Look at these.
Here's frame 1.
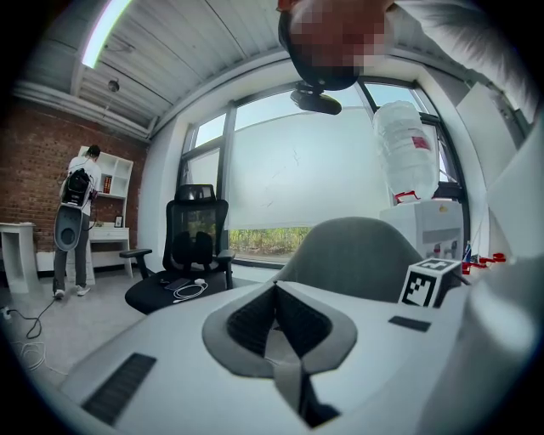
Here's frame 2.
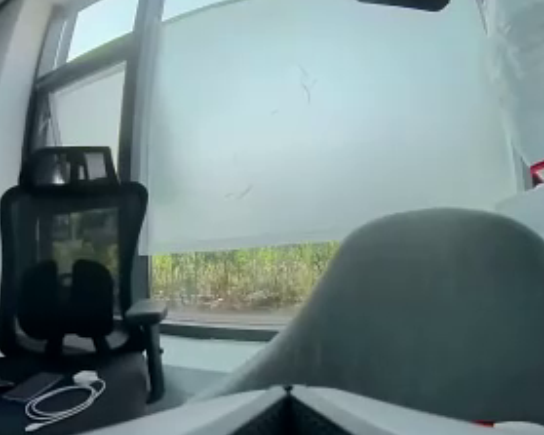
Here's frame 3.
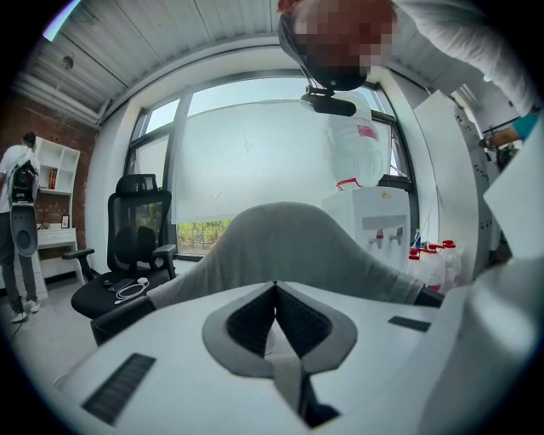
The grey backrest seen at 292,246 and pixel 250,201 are 0.85 meters apart.
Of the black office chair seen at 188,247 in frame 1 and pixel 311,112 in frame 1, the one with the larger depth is pixel 311,112 in frame 1.
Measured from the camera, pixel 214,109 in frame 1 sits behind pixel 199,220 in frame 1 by 0.61 meters.
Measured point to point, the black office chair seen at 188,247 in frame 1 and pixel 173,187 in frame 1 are 1.34 meters apart.
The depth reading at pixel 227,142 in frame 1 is 1.41 meters.
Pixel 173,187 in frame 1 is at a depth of 1.63 meters.
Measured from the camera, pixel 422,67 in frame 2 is 1.05 meters away.
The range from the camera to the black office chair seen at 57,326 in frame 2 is 0.79 meters.
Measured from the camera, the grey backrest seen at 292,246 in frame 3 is 0.31 meters away.
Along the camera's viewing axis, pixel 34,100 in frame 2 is 1.62 meters out.
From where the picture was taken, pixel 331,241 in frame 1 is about 0.33 meters away.
